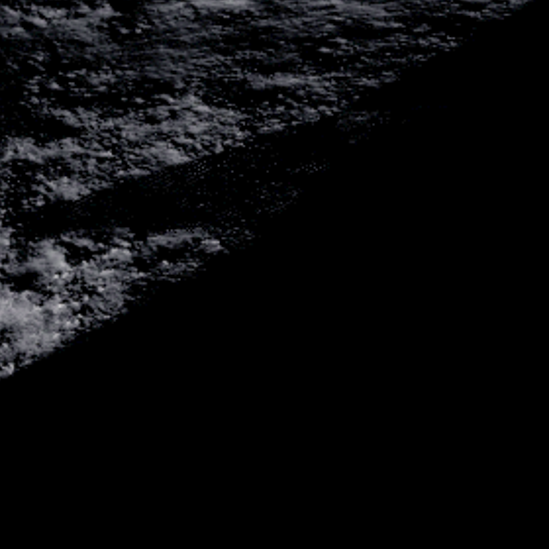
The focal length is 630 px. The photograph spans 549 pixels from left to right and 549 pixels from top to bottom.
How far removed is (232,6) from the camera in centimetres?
1447

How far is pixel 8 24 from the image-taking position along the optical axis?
16347 mm

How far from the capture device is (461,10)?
11253mm

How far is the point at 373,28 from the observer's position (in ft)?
38.4

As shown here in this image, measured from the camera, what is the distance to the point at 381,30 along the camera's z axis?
1156 cm

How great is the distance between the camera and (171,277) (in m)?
7.71

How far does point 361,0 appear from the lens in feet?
42.1

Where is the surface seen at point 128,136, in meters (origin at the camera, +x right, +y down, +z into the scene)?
(-2.59, -2.56, 11.21)

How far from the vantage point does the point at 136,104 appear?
11.9 meters

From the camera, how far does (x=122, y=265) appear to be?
827cm

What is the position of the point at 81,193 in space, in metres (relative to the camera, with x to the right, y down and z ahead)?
(-3.12, -1.42, 10.41)
